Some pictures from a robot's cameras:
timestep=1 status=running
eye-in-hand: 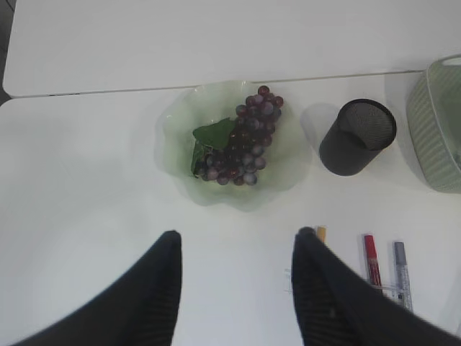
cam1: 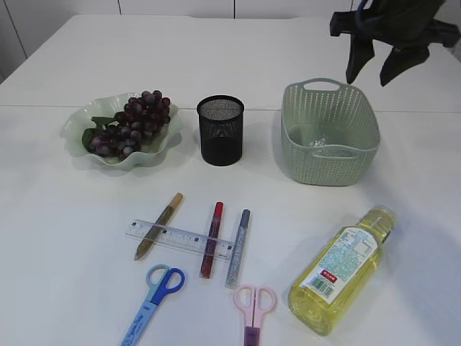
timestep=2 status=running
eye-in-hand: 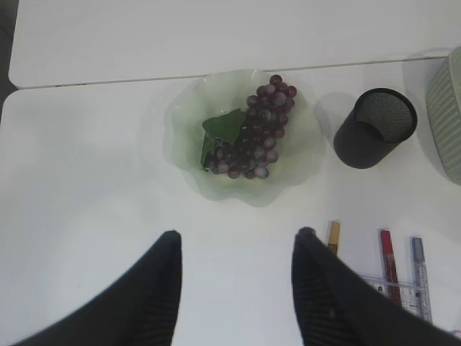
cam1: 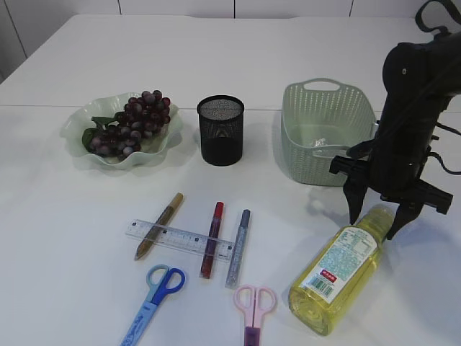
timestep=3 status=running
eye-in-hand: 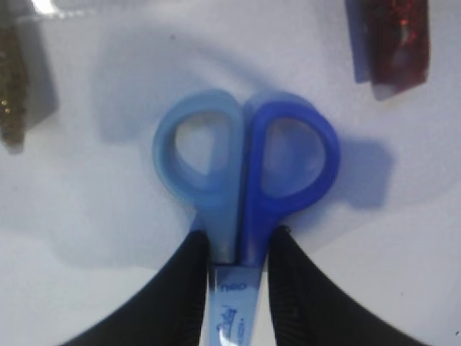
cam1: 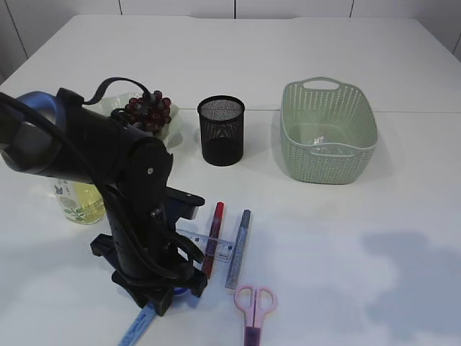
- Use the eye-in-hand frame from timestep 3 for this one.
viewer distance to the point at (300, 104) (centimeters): 10
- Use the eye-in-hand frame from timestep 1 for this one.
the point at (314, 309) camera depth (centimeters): 9
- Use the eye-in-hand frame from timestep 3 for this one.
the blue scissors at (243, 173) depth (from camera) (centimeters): 10
